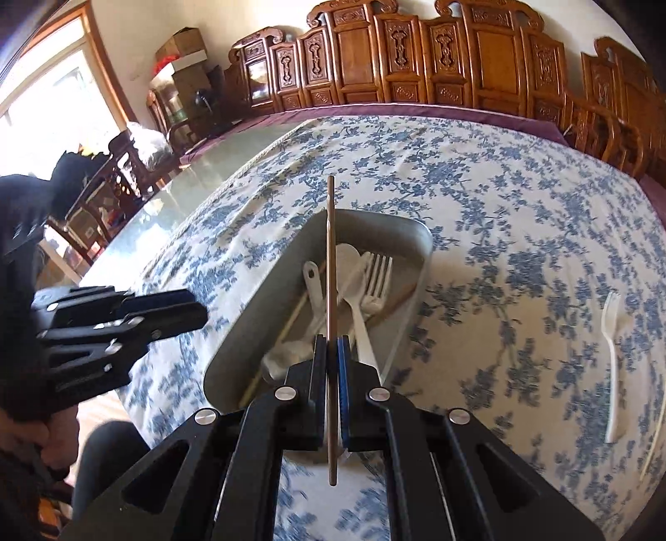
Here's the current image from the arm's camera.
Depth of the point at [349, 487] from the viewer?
roughly 0.142 metres
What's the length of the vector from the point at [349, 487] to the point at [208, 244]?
roughly 0.364 metres
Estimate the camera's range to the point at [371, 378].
roughly 0.093 metres
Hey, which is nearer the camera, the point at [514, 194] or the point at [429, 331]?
the point at [429, 331]
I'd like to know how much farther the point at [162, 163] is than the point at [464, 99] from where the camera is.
roughly 0.524 metres
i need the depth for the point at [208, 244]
roughly 0.362 metres
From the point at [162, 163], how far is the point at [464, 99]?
roughly 1.850 metres
